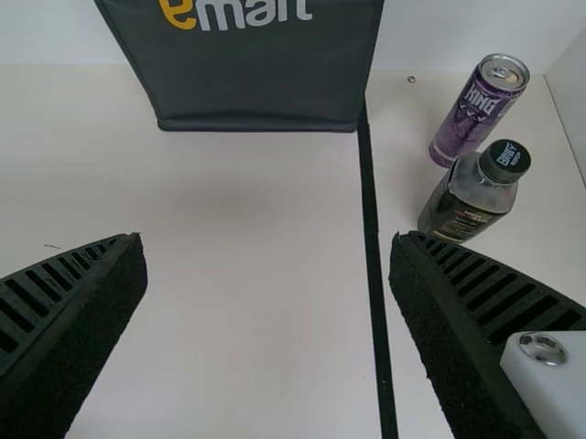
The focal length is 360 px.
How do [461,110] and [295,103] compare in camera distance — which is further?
[295,103]

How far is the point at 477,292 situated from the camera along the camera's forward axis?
81mm

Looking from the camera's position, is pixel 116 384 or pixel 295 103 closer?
pixel 116 384

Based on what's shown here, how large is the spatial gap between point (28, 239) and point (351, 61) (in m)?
0.459

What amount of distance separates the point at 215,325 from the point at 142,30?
0.333 metres

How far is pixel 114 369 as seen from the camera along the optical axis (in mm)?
393

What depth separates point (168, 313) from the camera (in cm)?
42.0

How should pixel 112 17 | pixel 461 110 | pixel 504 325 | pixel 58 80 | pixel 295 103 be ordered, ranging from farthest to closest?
1. pixel 58 80
2. pixel 295 103
3. pixel 461 110
4. pixel 112 17
5. pixel 504 325

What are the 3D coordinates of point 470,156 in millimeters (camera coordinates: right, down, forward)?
(180, -63, 365)

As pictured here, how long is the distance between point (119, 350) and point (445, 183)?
1.328 ft

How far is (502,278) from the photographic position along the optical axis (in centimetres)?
8.2

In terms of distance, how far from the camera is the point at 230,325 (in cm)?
41.6

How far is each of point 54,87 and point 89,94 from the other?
0.060 metres

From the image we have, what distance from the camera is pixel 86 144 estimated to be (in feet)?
1.700

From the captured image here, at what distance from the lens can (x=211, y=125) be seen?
1.698 feet

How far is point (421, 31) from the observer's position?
526mm

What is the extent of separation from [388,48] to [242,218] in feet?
1.145

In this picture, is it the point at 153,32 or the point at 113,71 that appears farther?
the point at 113,71

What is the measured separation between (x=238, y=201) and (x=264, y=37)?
202 mm

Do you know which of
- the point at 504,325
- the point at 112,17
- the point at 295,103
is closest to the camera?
the point at 504,325

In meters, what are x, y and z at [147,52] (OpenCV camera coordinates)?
(-0.166, -0.190, 0.406)

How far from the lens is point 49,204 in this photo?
1.562 feet

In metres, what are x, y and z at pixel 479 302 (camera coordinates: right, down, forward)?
(0.042, 0.019, 0.080)
